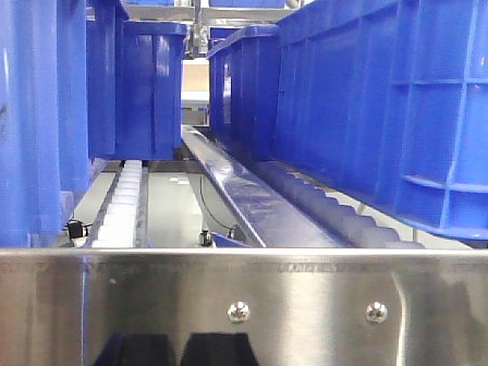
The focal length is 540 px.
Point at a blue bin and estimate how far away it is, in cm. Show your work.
Location: (150, 56)
Opposite edges: (146, 160), (153, 21)
Apparent span = √((153 − 146)² + (160 − 21)²) = 139 px
Real span ≈ 18.5 cm
Depth = focal length × real span / apparent span = 540 × 18.5 / 139 = 71.9 cm
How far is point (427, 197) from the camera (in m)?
0.313
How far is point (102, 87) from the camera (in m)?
0.629
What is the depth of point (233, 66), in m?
0.770
